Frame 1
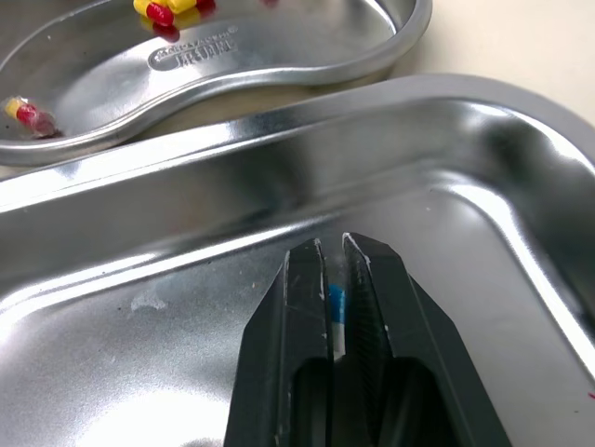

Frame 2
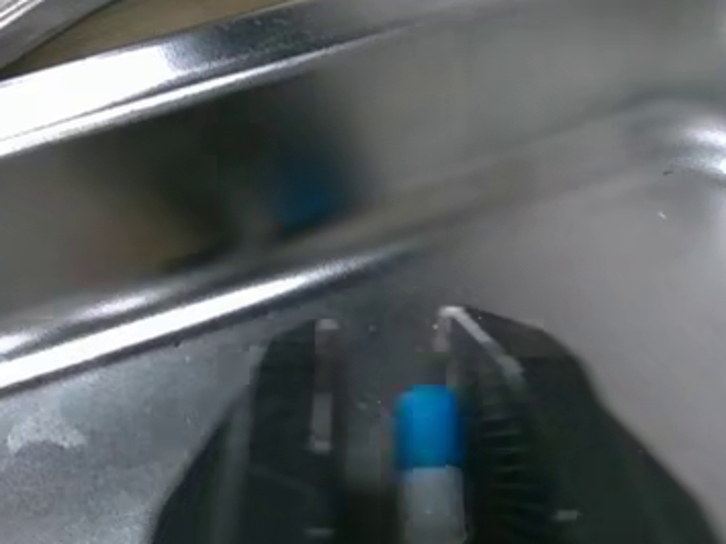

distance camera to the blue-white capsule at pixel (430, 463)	8.8 centimeters.
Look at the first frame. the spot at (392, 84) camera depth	10.8 centimeters.
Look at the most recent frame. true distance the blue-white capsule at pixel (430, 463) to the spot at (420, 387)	1.4 centimeters.
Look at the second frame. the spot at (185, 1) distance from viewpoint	11.4 centimeters.
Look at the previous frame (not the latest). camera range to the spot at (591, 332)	9.3 centimeters.
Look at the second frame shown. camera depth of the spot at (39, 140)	9.2 centimeters.
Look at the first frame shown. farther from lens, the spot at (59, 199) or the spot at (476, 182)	The spot at (476, 182).
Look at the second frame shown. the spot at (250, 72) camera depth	9.7 centimeters.
